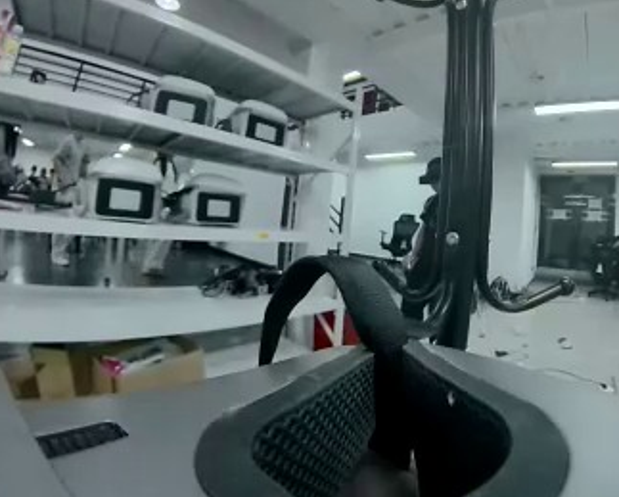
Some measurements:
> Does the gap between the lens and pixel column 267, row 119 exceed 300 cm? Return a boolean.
false
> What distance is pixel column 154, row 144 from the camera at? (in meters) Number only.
1.537
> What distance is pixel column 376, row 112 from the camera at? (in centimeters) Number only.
486.0
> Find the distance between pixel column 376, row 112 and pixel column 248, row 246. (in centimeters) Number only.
331.4
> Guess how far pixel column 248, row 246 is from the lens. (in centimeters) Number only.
504.4
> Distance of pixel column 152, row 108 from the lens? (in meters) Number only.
1.170
